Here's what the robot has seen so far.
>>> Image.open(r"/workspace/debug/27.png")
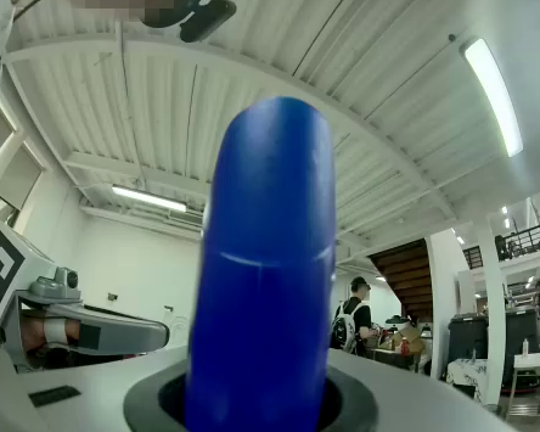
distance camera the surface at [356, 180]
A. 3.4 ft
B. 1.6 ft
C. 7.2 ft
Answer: C
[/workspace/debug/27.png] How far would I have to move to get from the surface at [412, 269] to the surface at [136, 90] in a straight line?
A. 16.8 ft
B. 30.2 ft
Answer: A
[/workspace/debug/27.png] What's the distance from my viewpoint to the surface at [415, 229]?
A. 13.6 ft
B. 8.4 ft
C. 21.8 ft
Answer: B
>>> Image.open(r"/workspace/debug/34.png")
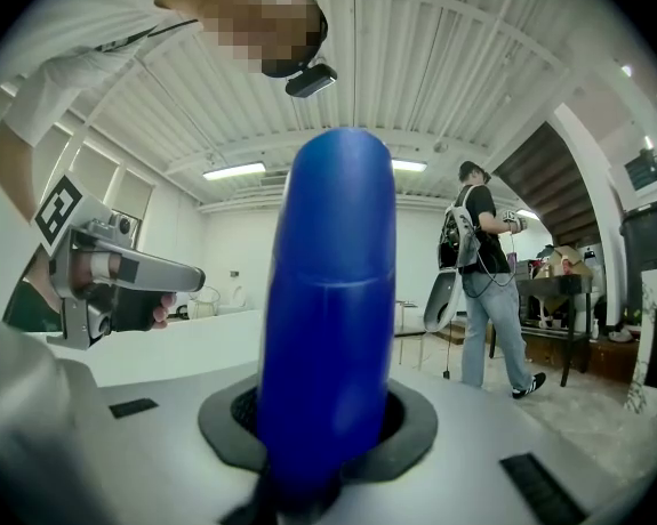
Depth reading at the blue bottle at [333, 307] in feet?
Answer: 0.3 ft
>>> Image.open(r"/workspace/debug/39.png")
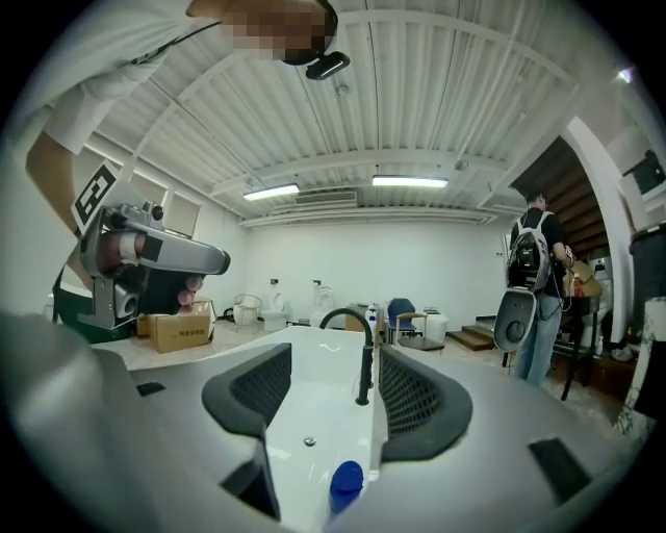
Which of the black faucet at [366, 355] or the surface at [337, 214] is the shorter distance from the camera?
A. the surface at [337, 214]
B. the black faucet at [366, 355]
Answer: B
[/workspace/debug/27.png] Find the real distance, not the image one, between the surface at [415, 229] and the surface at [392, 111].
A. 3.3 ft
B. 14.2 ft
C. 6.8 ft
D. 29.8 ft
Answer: C
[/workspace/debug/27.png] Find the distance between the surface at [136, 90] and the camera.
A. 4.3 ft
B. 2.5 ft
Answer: A
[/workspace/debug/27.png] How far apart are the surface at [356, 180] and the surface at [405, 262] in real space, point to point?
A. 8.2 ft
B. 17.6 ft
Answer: A
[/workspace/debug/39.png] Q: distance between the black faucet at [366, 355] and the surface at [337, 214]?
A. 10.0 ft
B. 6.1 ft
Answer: A
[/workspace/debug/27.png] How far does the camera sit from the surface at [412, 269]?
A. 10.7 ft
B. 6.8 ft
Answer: A
